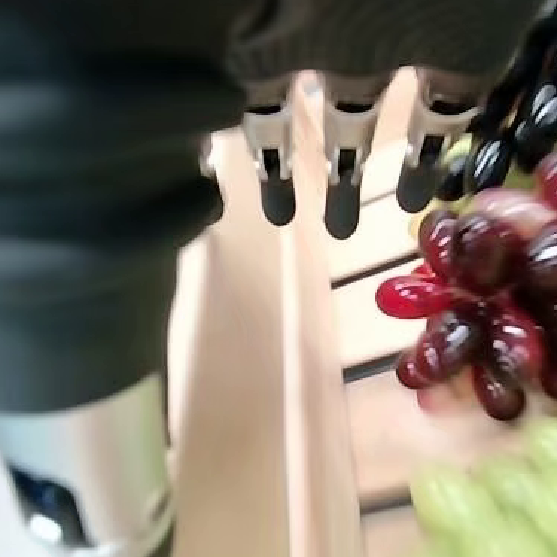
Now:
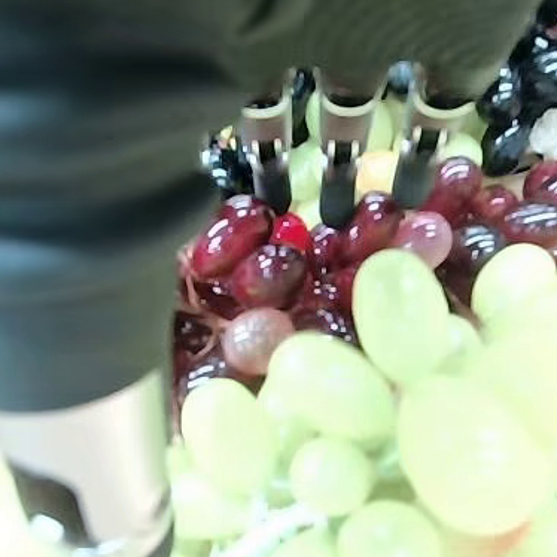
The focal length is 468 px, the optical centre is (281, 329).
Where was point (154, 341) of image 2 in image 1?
on the gripper
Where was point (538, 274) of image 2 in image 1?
out of view
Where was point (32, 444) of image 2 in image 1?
on the gripper
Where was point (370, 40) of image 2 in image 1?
on the gripper
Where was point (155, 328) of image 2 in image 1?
on the gripper
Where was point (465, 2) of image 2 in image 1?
on the gripper
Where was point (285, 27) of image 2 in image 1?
on the gripper
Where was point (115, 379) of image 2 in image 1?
on the gripper
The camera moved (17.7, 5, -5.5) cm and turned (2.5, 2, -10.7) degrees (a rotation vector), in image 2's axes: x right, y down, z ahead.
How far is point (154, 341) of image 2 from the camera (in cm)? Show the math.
Match in image 1: it moves with the camera, so can't triangulate
Estimated depth ~ 6.4 cm
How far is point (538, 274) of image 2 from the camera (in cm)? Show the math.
Match in image 1: out of view, so can't triangulate
Estimated depth ~ 13.5 cm
